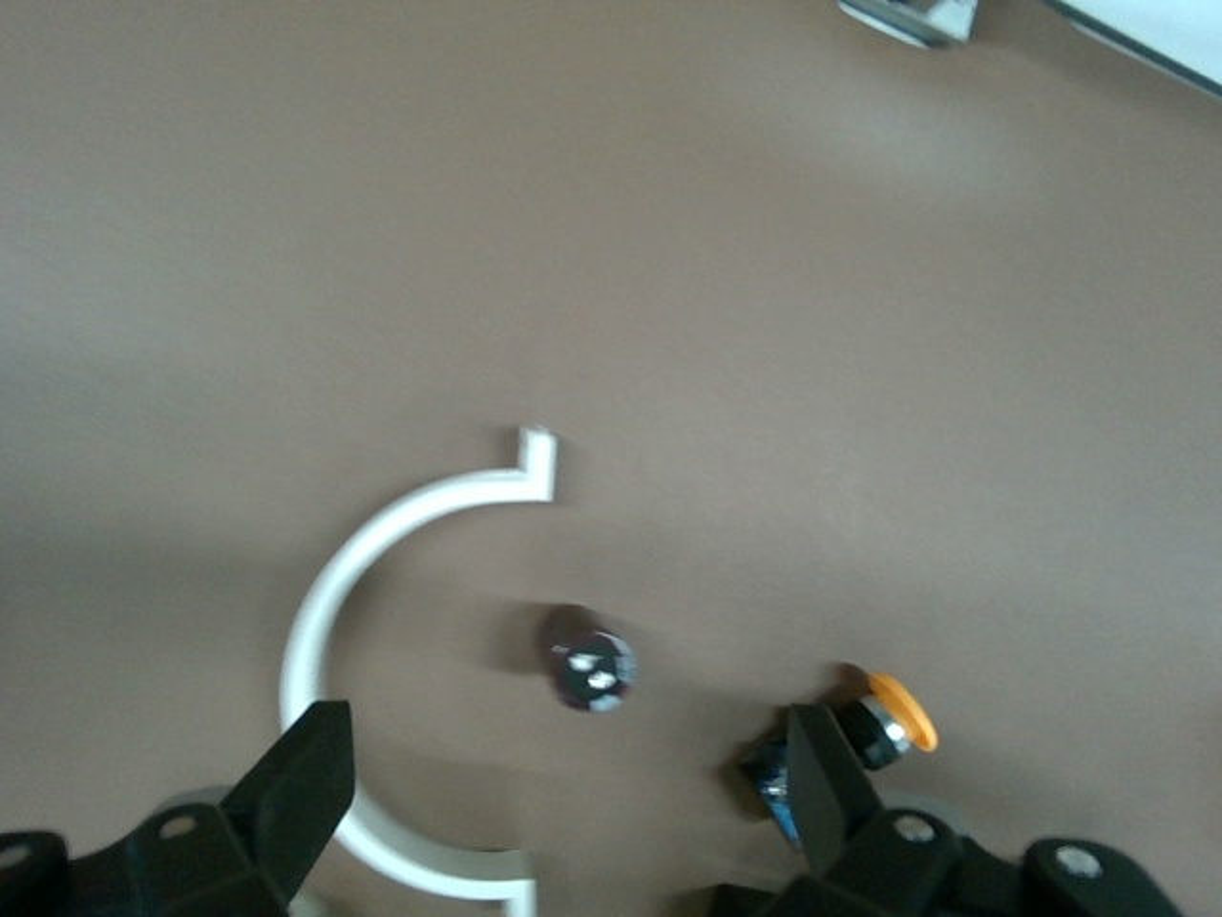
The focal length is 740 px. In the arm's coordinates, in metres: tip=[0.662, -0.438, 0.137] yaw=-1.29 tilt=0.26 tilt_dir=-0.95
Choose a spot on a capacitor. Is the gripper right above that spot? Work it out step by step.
Capacitor: at (589, 660)
Where the gripper would land: (509, 622)
Error right in the image ≈ 0.022 m
Error up in the image ≈ -0.005 m
Image right, in the arm's axes = (cos(yaw), sin(yaw)) = (cos(-1.29), sin(-1.29)) = (0.277, -0.961)
Image up, in the arm's axes = (-sin(yaw), cos(yaw)) = (0.961, 0.277)
Move = error right * image right + error up * image up = 0.022 * (0.277, -0.961) + (-0.005) * (0.961, 0.277) = (0.001, -0.023) m
Target = tip + move = (0.662, -0.438) + (0.001, -0.023) = (0.663, -0.461) m
Distance to move = sqrt(0.001^2 + (-0.023)^2) = 0.023 m
Lined up (within 0.02 m)? 0.023 >= 0.02, so no
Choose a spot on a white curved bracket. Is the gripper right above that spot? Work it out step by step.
White curved bracket: at (350, 568)
Where the gripper would land: (509, 622)
Error right in the image ≈ -0.057 m
Error up in the image ≈ 0.028 m
Image right, in the arm's axes = (cos(yaw), sin(yaw)) = (cos(-1.29), sin(-1.29)) = (0.277, -0.961)
Image up, in the arm's axes = (-sin(yaw), cos(yaw)) = (0.961, 0.277)
Move = error right * image right + error up * image up = -0.057 * (0.277, -0.961) + 0.028 * (0.961, 0.277) = (0.011, 0.063) m
Target = tip + move = (0.662, -0.438) + (0.011, 0.063) = (0.673, -0.375) m
Distance to move = sqrt(0.011^2 + 0.063^2) = 0.064 m
Lined up (within 0.02 m)? 0.064 >= 0.02, so no
